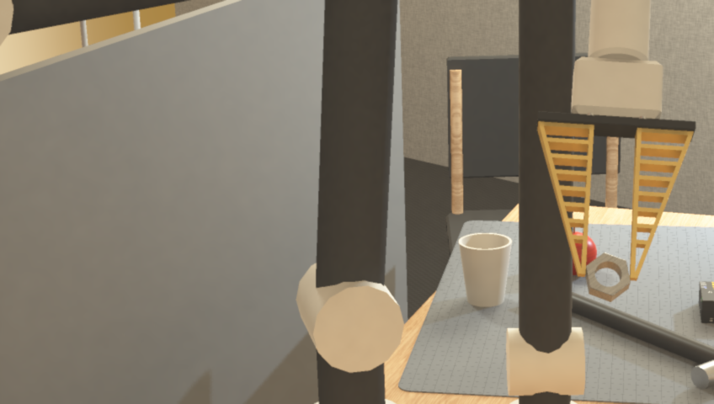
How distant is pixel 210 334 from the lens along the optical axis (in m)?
1.729

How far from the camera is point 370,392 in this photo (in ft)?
4.592

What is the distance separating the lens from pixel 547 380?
4.553 ft

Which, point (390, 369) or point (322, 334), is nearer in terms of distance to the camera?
point (322, 334)

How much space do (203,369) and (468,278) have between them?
371mm

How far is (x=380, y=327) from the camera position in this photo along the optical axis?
136.2 cm

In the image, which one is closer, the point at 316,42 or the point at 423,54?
the point at 316,42

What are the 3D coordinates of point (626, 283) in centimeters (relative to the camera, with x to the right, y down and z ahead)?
(17.1, 5.2, 87.0)

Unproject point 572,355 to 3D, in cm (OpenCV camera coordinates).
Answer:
(21.7, 15.5, 138.4)

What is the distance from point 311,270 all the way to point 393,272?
93.7 centimetres

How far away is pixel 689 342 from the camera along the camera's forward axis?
5.328 feet

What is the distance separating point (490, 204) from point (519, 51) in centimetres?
374.5

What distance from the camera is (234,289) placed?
1784 mm

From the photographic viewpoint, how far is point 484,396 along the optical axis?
1561 millimetres

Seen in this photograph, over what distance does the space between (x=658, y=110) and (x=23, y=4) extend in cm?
61.8

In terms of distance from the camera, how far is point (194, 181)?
1.659 m

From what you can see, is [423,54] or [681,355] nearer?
[681,355]

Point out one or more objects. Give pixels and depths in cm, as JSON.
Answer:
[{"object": "nut", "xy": [607, 263], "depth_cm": 88.1}]
